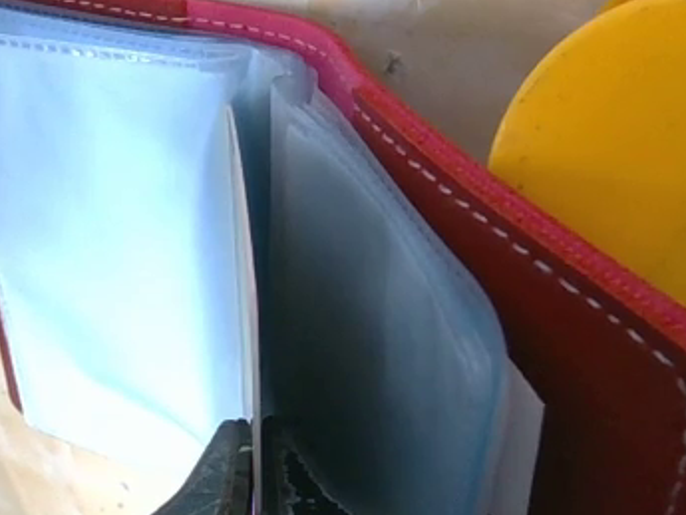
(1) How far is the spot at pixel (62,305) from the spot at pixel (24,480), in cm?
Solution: 8.5 centimeters
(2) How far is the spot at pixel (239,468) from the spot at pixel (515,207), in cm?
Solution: 5.3 centimeters
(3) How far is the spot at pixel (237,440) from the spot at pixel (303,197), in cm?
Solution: 3.7 centimeters
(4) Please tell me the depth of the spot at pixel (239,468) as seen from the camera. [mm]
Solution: 113 millimeters
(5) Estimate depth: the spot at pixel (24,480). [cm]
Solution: 22.9 centimeters
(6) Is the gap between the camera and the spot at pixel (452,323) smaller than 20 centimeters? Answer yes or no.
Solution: yes
